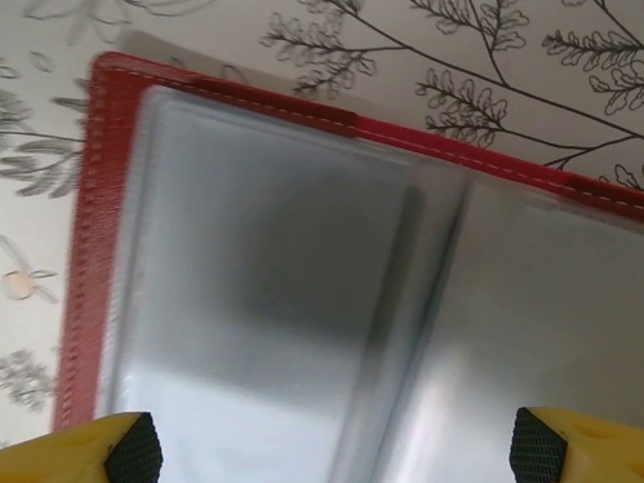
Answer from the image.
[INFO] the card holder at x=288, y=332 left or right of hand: Left
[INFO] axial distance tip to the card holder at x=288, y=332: 2.2 cm
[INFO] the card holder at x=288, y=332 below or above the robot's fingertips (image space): Above
